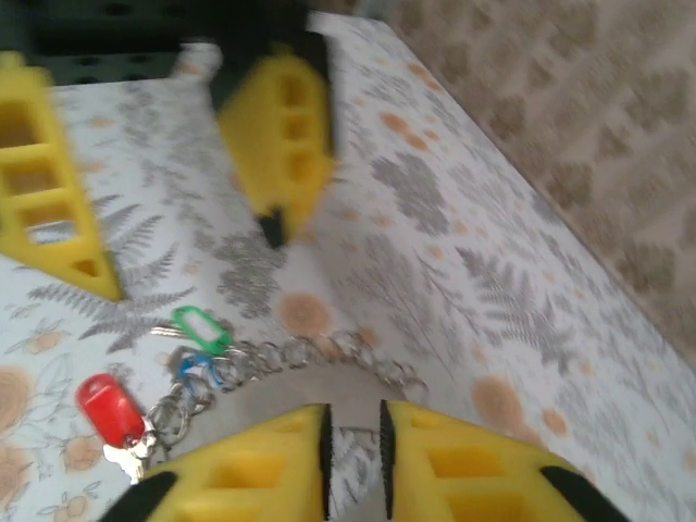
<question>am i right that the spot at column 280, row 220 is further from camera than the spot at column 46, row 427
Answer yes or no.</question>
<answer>No</answer>
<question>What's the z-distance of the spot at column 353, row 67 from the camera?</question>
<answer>Around 60.7 centimetres.</answer>
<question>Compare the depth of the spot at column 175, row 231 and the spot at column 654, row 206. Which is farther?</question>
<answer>The spot at column 654, row 206 is farther.</answer>
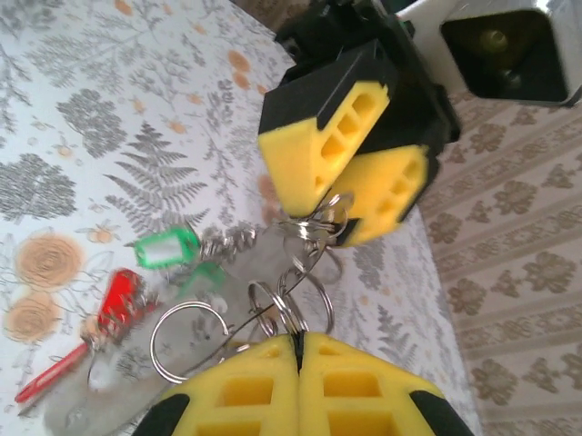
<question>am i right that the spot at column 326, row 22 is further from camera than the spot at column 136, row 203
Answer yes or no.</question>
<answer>No</answer>
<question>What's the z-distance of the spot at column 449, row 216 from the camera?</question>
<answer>Around 71.0 centimetres.</answer>
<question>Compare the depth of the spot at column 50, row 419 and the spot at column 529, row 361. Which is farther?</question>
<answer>The spot at column 529, row 361 is farther.</answer>
